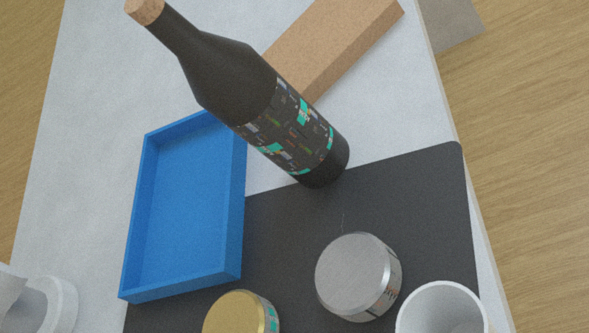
**Question:** Check whether the distance from the camera to the tray at pixel (185,210) is below 100 cm. Return a boolean.
**Answer:** True

**Question:** What's the 3D distance the surface at (216,246) to the tray at pixel (185,210)? A rough figure will do.
**Answer:** 9 cm.

**Question:** I want to know how far the can at pixel (358,277) is from the camera. A rough figure will do.
**Answer:** 56 cm.

**Question:** Which is further into the scene, the bottle at pixel (249,96) or the surface at (216,246)?
**Answer:** The surface at (216,246).

**Question:** How much distance separates the camera from the surface at (201,288)? A rough figure will do.
**Answer:** 72 cm.

**Question:** Let me know whether the surface at (530,202) is farther from the camera than 80 cm. Return a boolean.
**Answer:** True

**Question:** distance from camera to the surface at (184,83)? A rough figure will do.
**Answer:** 94 cm.

